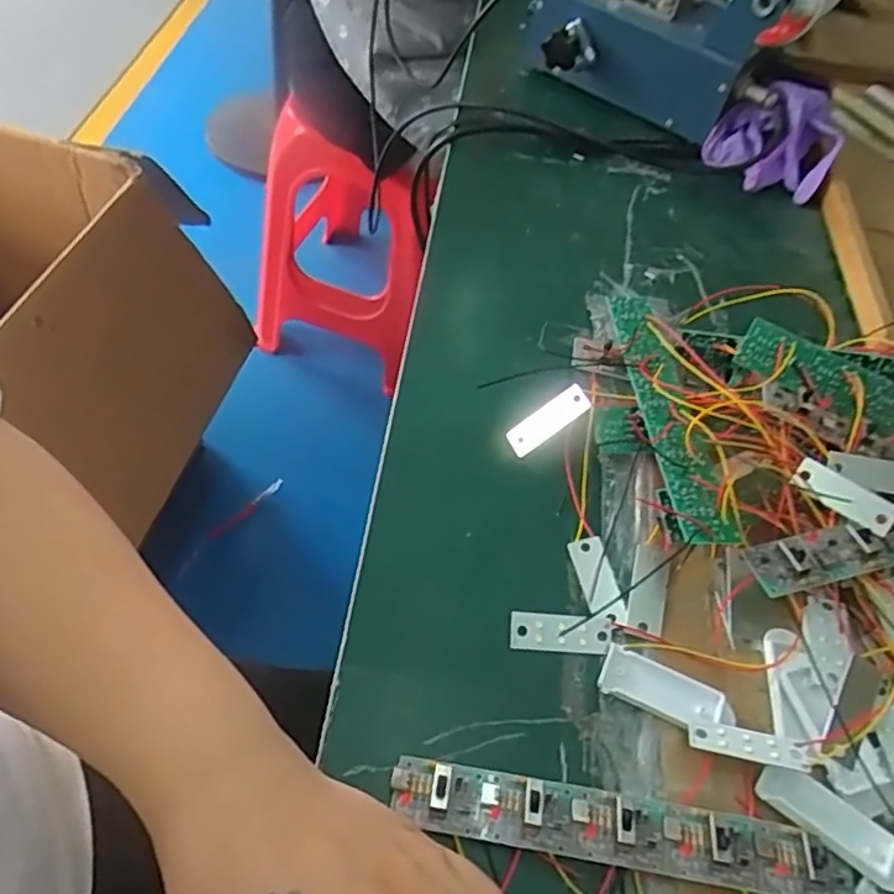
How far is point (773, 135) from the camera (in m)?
0.490
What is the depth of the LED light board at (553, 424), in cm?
37.8
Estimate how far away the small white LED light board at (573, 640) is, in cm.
32.4
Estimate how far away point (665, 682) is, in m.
0.305
